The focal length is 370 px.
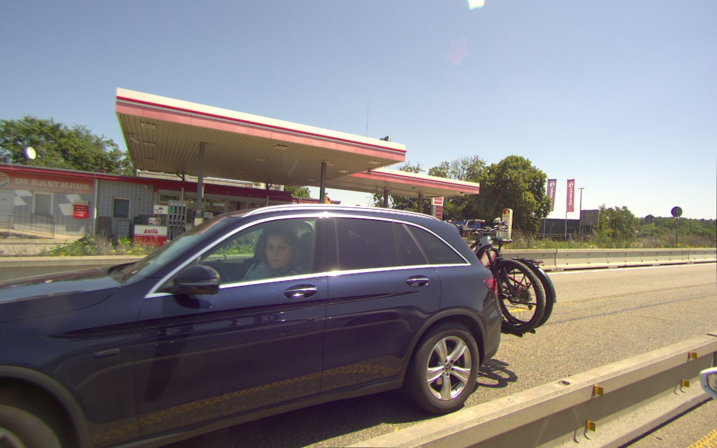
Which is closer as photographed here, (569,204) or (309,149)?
(309,149)

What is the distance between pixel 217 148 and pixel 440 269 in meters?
17.4

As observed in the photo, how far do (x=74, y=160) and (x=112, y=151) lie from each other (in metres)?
3.98

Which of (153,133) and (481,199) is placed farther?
(481,199)

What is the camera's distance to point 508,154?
47.6m

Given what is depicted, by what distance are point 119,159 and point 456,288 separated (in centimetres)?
5371

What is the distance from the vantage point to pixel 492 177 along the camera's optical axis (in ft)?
154

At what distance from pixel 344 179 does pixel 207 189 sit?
10133 millimetres

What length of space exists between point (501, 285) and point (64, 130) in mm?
57249

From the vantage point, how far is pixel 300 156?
19.4 metres

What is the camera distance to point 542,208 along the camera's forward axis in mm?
46232

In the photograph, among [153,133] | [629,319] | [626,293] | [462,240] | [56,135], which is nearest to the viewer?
[462,240]

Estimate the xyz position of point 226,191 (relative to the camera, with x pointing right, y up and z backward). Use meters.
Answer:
(-10.17, 2.53, -27.74)

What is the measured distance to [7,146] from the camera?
40.7 meters

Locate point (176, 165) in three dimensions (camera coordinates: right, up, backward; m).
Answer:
(-12.23, 3.87, -24.36)

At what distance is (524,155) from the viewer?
47324mm

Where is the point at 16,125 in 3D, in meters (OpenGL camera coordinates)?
(-40.67, 11.50, -43.36)

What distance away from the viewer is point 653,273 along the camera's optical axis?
13.1 meters

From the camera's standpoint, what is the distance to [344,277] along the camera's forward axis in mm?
3065

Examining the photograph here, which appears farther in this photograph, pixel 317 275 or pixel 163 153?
pixel 163 153

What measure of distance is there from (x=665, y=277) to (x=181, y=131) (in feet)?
60.4

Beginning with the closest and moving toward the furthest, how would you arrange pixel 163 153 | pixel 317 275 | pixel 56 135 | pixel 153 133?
pixel 317 275, pixel 153 133, pixel 163 153, pixel 56 135

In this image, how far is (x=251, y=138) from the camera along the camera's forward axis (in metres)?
15.9
